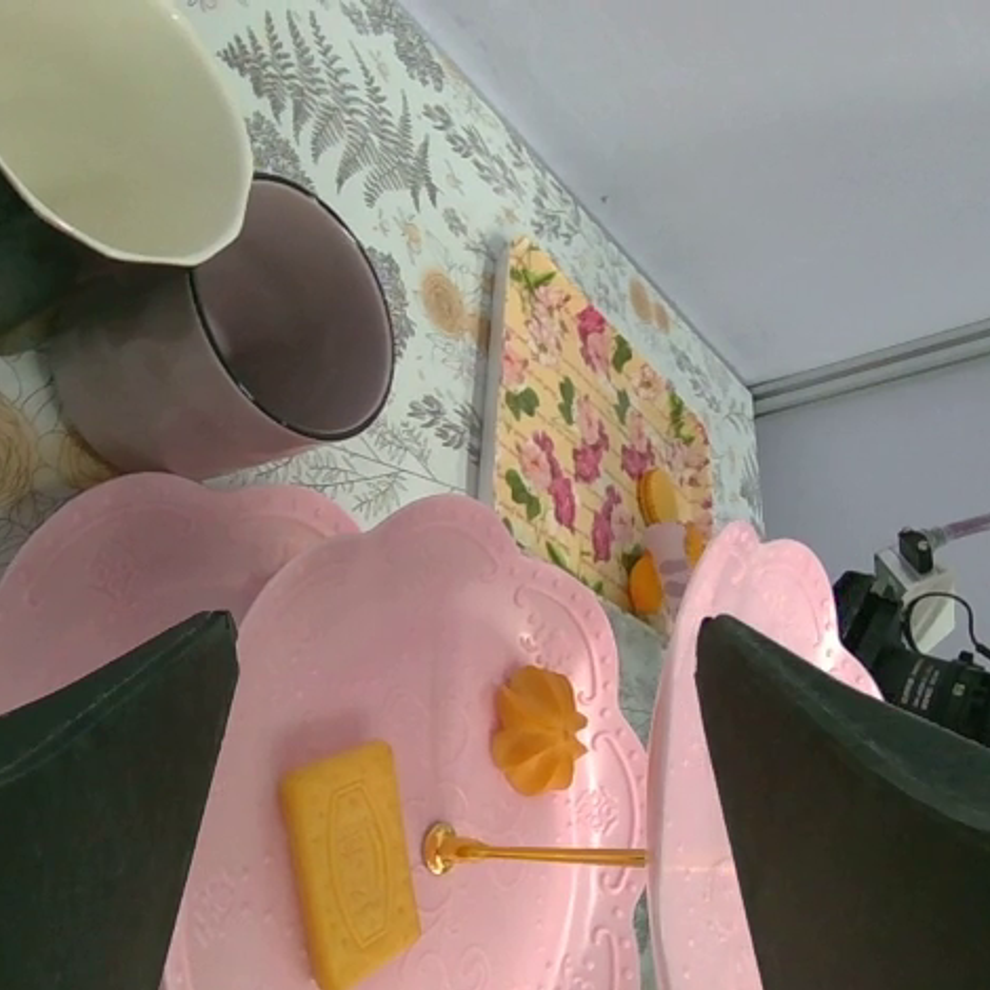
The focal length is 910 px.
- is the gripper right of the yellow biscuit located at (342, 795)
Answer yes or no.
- yes
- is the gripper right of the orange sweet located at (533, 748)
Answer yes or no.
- no
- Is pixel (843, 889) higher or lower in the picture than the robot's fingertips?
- In the picture, pixel (843, 889) appears lower than the robot's fingertips.
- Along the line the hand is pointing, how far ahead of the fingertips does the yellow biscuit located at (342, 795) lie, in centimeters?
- 1.1 centimeters or so.
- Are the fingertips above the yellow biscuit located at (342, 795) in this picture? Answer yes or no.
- Yes.
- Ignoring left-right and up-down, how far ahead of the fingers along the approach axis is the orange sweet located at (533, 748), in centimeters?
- 4.7 centimeters in the pointing direction.
